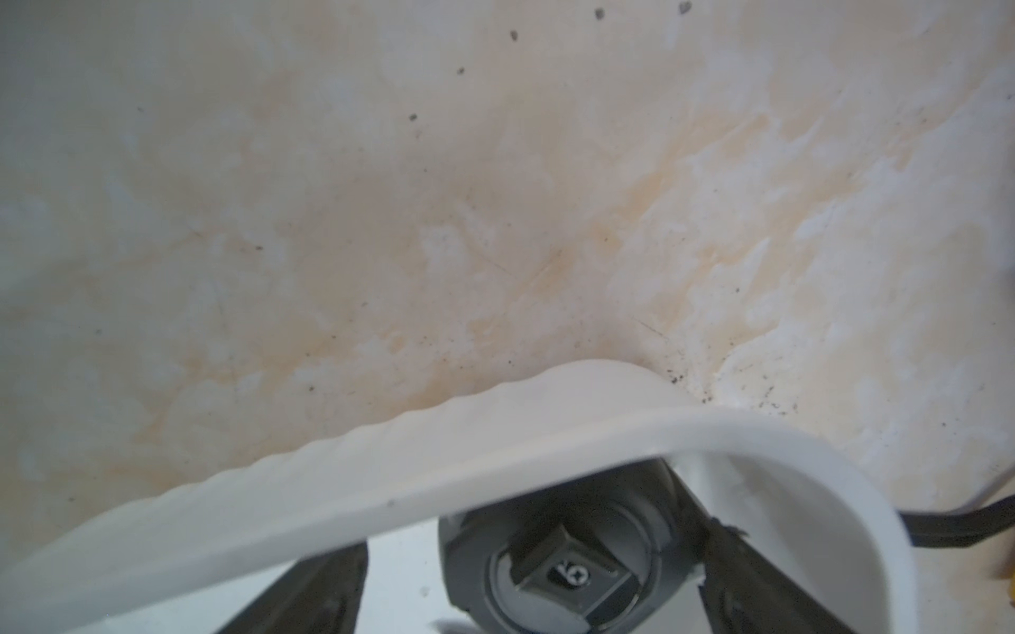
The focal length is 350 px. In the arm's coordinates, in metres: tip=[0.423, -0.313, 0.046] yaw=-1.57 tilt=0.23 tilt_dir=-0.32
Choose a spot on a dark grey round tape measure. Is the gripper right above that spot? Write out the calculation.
Dark grey round tape measure: at (571, 555)
Where the gripper would land: (520, 537)
Offset right in the picture ~ 0.011 m
Offset up in the picture ~ 0.006 m (as if seen from straight overhead; perspective puts the point's pixel below the landing spot)
Picture right, in the arm's axes = (cos(yaw), sin(yaw)) = (cos(-1.57), sin(-1.57)) = (0.001, -1.000)
Picture up, in the arm's axes = (-sin(yaw), cos(yaw)) = (1.000, 0.001)
Move = offset right * picture right + offset up * picture up = 0.011 * (0.001, -1.000) + 0.006 * (1.000, 0.001) = (0.006, -0.011) m
Goal = tip + move = (0.423, -0.313) + (0.006, -0.011) = (0.429, -0.324) m
Distance to move = sqrt(0.006**2 + (-0.011)**2) = 0.013 m
Lined up (within 0.02 m)? 0.013 < 0.02, so yes
